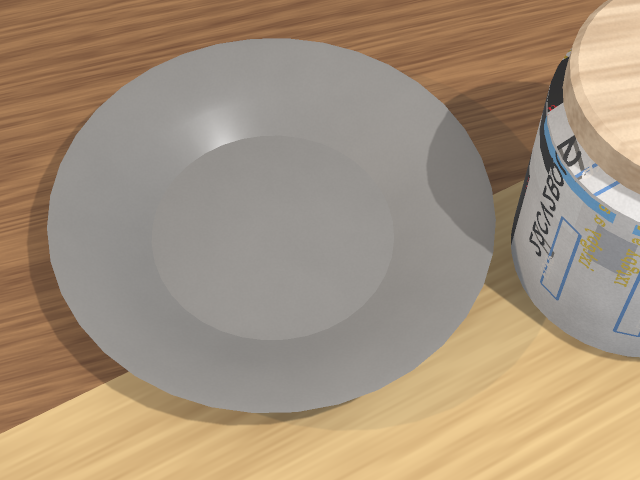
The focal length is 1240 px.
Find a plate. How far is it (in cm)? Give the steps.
Position in the image: (271, 225)
Opposite edges: (47, 232), (495, 218)
Span in the image = sqrt((495 - 47)^2 + (232 - 218)^2) = 448 px
Actual span: about 14.7 cm
Distance from the camera = focal length * actual span / span in the image = 1240 * 14.7 / 448 = 40.7 cm
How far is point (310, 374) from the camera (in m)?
0.39
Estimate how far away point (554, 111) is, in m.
0.36
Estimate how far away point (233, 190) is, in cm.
43.4
